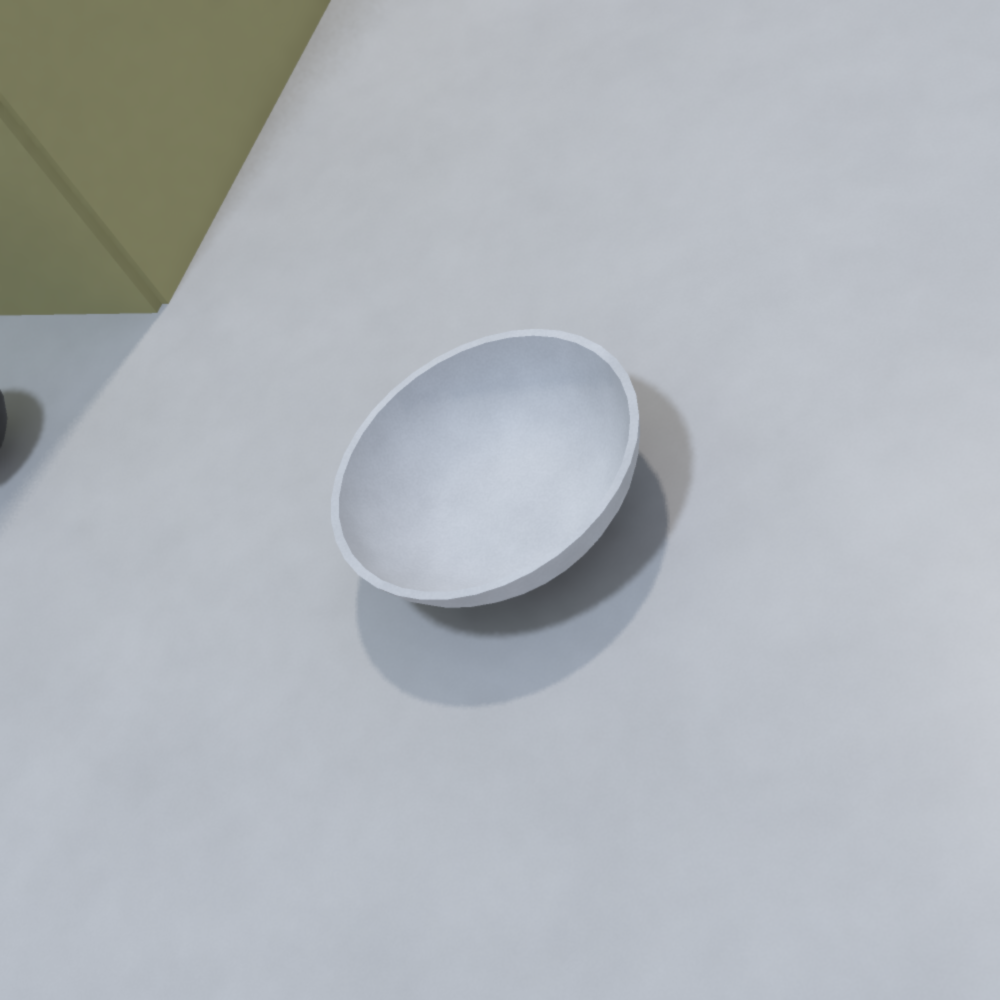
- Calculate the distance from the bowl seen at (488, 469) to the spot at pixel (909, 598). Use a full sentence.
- distance from the bowl seen at (488, 469) to the spot at pixel (909, 598) is roughly 16.4 cm
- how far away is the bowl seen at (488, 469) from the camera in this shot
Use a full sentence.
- In this image, the depth of the bowl seen at (488, 469) is roughly 70.6 cm.
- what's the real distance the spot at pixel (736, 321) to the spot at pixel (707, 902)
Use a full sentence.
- The distance separating the spot at pixel (736, 321) and the spot at pixel (707, 902) is roughly 21.8 cm.
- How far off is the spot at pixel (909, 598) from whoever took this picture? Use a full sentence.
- The camera sees the spot at pixel (909, 598) at a depth of 60.7 cm.
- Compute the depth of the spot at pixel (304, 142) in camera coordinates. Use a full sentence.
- The camera is separated from the spot at pixel (304, 142) by 87.6 cm.
